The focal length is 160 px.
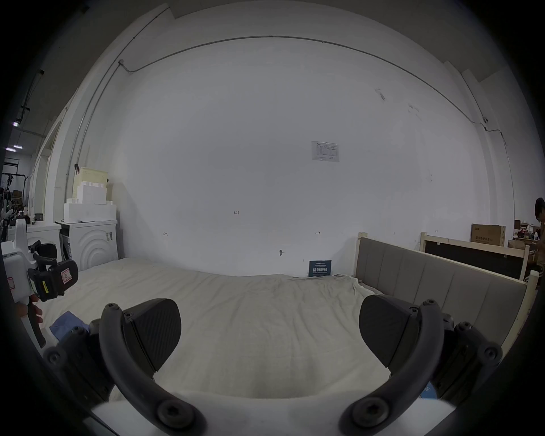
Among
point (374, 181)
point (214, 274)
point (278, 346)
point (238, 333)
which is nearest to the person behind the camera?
point (278, 346)

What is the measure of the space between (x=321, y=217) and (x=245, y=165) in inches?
27.27

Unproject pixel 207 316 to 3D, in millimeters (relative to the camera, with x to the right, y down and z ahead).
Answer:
(-281, 424, 581)

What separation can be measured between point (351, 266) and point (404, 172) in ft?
3.33

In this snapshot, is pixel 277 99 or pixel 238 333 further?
pixel 277 99

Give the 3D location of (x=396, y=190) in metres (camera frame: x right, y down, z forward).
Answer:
(1.110, -0.248, 1.160)

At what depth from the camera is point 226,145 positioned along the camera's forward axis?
1.17 m

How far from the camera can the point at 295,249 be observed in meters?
1.19

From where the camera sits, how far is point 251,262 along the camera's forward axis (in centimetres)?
118.4

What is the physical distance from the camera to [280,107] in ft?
3.78

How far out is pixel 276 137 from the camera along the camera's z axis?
1162mm

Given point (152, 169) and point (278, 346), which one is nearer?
point (278, 346)

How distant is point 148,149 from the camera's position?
1.17 meters

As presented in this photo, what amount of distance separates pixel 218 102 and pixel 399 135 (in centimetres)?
175.3

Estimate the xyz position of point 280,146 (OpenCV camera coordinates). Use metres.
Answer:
(0.062, -0.554, 1.164)

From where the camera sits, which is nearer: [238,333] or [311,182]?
[238,333]

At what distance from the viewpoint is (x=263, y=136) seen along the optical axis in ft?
3.81

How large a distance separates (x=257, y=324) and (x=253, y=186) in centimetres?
90.7

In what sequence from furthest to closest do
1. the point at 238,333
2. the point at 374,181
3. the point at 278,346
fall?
the point at 374,181
the point at 238,333
the point at 278,346

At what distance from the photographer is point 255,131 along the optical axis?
1.16 meters

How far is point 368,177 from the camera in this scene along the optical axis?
1.16m

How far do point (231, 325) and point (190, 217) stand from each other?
2.998 feet

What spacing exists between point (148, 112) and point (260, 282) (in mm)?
2061
